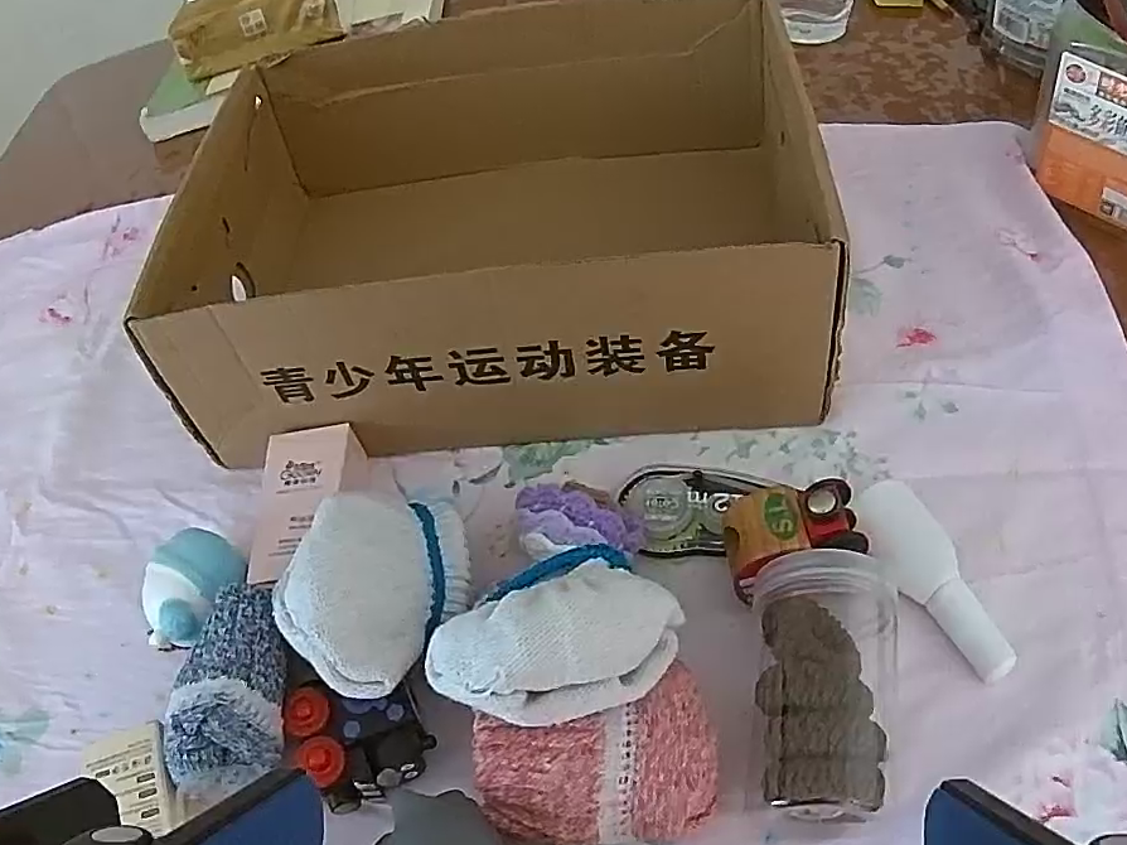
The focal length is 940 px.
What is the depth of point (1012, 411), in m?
0.400
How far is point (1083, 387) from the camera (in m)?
0.403
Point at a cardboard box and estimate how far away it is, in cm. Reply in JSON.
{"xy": [550, 221], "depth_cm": 49.0}
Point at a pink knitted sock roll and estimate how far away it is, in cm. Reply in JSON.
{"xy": [620, 772], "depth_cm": 30.4}
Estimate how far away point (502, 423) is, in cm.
40.2
